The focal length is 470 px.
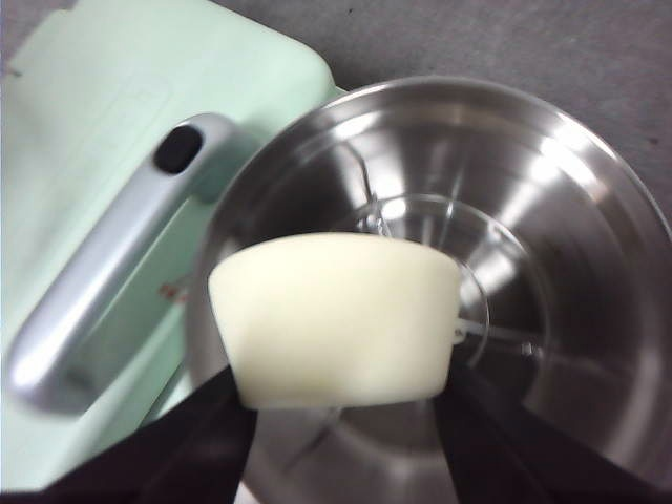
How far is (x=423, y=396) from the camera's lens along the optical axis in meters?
0.092

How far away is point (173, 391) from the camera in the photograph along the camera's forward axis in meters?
0.237

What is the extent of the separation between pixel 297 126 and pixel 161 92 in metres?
0.121

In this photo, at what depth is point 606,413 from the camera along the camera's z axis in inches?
5.99

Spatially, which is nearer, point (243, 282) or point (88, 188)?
point (243, 282)

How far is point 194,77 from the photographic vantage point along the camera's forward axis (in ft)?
0.799

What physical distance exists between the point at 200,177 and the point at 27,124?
0.131 m

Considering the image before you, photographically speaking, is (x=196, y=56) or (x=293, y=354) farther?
(x=196, y=56)

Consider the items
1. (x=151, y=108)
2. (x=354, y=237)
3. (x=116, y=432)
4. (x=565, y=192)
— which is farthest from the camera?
(x=151, y=108)

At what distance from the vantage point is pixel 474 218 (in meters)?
0.185

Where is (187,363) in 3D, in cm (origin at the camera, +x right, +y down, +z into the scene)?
(-5.0, 3.6, 15.2)

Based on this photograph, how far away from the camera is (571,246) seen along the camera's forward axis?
0.557 feet

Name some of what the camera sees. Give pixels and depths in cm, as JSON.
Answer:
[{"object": "small steamer", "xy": [507, 338], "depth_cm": 18.5}]

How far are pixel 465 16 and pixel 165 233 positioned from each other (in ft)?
0.856

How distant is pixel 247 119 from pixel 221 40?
0.050 m

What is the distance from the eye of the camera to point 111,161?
23.7 cm

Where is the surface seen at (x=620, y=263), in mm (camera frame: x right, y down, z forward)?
(92, 4, 158)

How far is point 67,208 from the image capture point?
0.766ft
